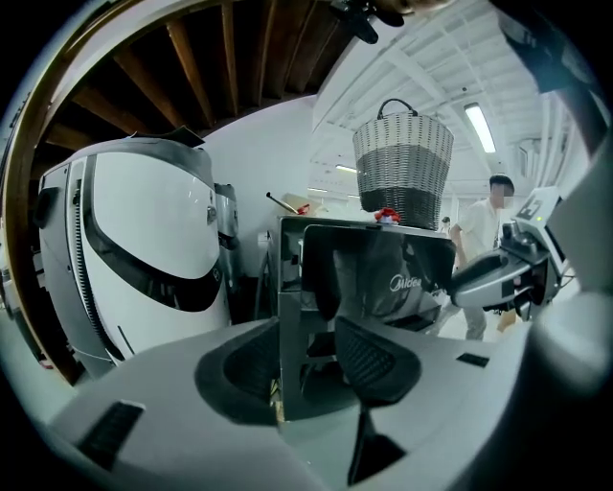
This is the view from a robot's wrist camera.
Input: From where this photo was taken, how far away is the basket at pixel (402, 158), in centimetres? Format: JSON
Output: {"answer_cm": 40.1}
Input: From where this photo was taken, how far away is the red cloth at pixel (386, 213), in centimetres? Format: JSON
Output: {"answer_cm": 35.0}
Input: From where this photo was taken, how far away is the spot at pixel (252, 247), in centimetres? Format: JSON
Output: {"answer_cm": 163.8}
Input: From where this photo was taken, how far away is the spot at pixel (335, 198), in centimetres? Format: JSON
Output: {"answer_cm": 469.2}
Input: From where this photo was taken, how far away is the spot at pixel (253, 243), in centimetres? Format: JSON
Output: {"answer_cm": 162.8}
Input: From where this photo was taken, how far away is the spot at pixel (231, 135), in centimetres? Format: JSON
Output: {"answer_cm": 125.5}
